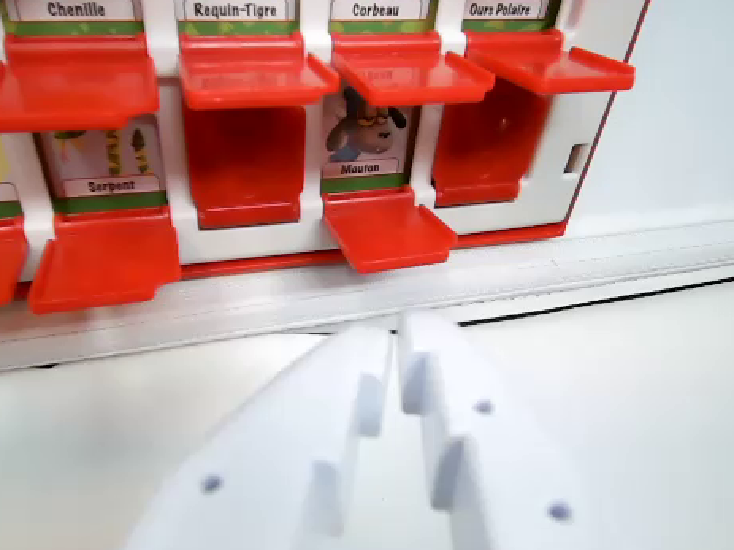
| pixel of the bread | Not visible |
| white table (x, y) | [714, 438] |
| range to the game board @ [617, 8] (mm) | 135 |
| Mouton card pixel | [360, 138] |
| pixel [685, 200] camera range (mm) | 198 |
